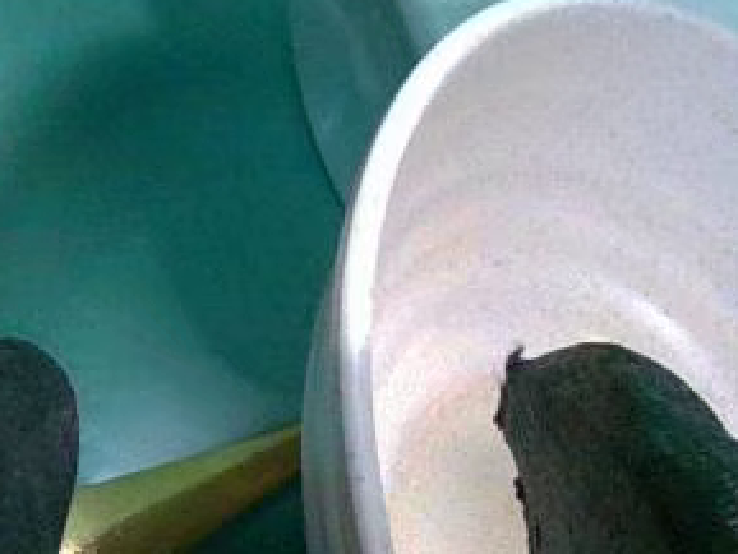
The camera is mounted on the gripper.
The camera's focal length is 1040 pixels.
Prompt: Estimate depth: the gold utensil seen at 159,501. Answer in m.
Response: 0.146 metres or so.

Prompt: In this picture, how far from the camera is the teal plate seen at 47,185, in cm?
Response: The depth is 16.8 centimetres.

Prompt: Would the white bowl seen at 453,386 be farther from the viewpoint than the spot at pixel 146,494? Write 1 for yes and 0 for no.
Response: 1

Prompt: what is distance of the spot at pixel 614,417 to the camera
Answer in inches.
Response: Around 3.4 inches.

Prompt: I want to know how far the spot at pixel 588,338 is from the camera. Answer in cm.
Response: Approximately 18.2 centimetres.

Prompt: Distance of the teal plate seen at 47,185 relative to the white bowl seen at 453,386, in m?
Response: My estimate is 0.075 metres.

